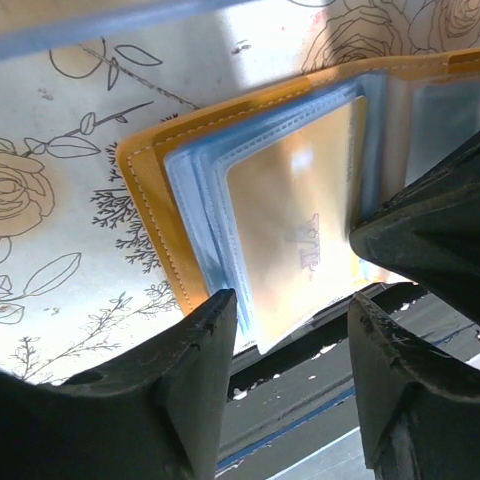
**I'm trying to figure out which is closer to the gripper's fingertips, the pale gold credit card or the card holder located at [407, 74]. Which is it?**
pale gold credit card

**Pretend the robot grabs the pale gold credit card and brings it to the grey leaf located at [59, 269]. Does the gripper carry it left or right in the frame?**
left

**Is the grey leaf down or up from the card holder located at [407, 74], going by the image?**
down

